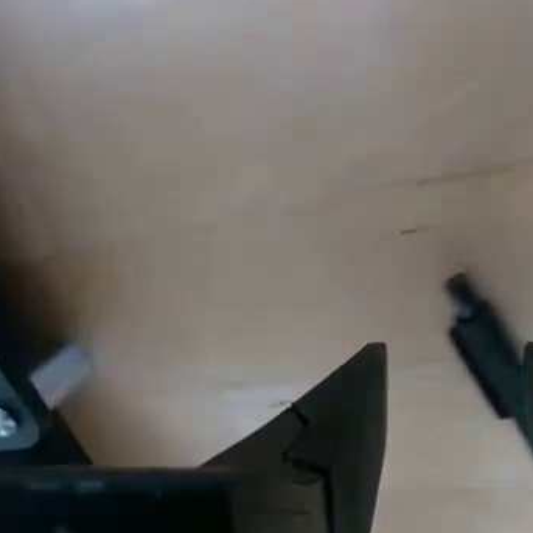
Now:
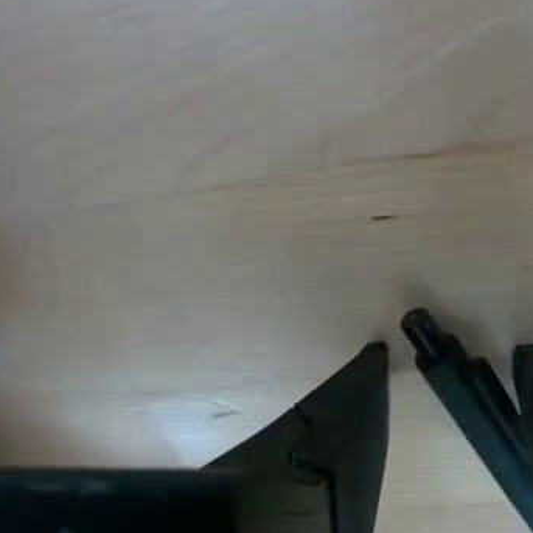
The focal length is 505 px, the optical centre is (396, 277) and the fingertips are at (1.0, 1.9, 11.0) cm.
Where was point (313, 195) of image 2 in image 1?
[355, 213]
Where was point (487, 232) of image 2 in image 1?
[502, 237]
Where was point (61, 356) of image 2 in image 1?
[157, 353]
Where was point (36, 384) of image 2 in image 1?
[138, 377]
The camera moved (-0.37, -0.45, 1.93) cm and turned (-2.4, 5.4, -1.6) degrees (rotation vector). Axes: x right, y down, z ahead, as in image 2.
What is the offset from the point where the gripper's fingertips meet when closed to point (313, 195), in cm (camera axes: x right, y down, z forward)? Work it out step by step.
Match in image 1: (355, 213)
Lens distortion: small
With the camera's turn undone = (355, 213) rotated by (2.4, -5.4, 1.6) degrees = (308, 189)
Disparity in y = 189 - 195 = -6 px, too small to triangulate
Estimated depth ≈ 9.0 cm
Right of the camera = (x - centre x) * depth / focal length = (313 - 396) * 9.0 / 505 = -1.5 cm
Down from the camera = (y - centre y) * depth / focal length = (195 - 277) * 9.0 / 505 = -1.5 cm
From the fingertips = (right, down, depth) - fingertips = (-1.5, -1.5, 9.0) - (1.0, 1.9, 11.0) = (-2.5, -3.4, -2.0) cm
Is that point where the fingertips would close? no
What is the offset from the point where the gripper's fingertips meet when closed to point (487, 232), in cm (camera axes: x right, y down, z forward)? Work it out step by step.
Match in image 1: (502, 237)
Lens distortion: small
With the camera's turn undone = (502, 237) rotated by (2.4, -5.4, 1.6) degrees = (455, 219)
Disparity in x = 455 - 487 = -32 px
Pixels from centre = 455 - 396 = 59 px
Depth = (focal length * move right - pixels from centre * move ahead) / disparity = (505 * (-0.37) - 59 * 1.93) / (-32) = (-186.85 - 113.87) / (-32) = -300.72 / (-32) = 9.4 cm
Right of the camera = (x - centre x) * depth / focal length = (487 - 396) * 9.4 / 505 = 1.7 cm
Down from the camera = (y - centre y) * depth / focal length = (232 - 277) * 9.4 / 505 = -0.8 cm
From the fingertips = (right, down, depth) - fingertips = (1.7, -0.8, 9.4) - (1.0, 1.9, 11.0) = (0.7, -2.7, -1.6) cm
Is that point where the fingertips would close? no
